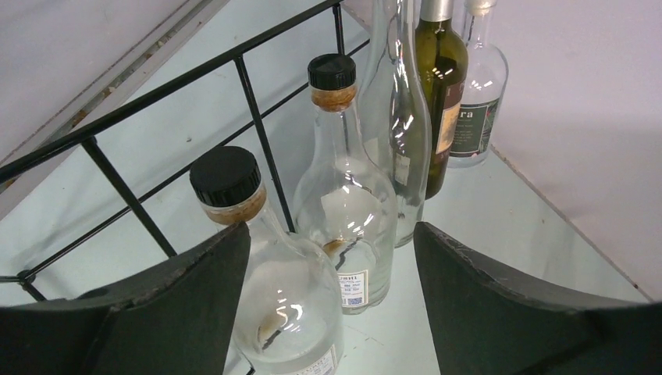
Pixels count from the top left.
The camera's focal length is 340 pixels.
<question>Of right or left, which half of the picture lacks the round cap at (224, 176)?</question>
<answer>right</answer>
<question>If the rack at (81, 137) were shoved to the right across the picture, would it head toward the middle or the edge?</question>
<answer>the middle</answer>
